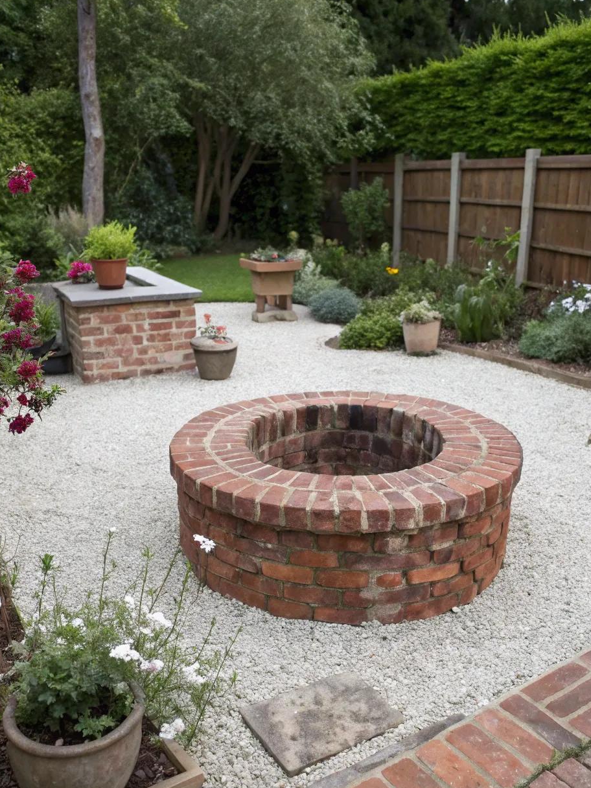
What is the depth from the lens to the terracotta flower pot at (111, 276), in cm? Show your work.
Opposite edges: (91, 265), (127, 265)
Physical size across the view ≈ 32.9 cm
Size in pixels = 127 − 91 = 36 px
Focal length ≈ 730 px
Distance from the camera = focal length × physical size ÷ size in pixels = 730 × 32.9 ÷ 36 = 667.1 cm
